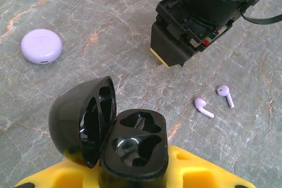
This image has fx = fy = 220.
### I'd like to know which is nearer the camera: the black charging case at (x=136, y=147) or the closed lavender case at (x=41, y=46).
The black charging case

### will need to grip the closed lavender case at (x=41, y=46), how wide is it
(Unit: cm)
4.9 cm

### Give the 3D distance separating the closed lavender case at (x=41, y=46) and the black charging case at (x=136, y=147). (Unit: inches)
9.2 in

